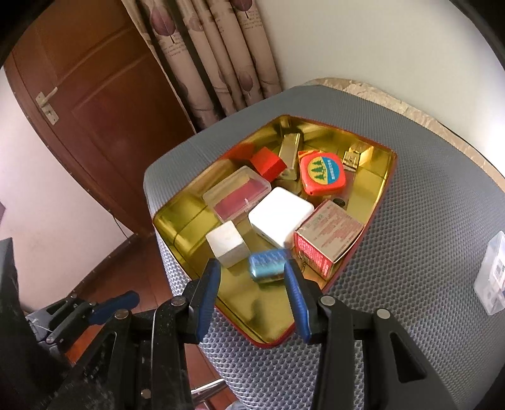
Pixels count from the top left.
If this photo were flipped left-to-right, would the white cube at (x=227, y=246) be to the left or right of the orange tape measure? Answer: Right.
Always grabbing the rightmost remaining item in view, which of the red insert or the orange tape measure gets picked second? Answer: The red insert.
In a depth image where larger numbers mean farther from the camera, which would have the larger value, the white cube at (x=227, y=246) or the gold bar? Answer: The gold bar.
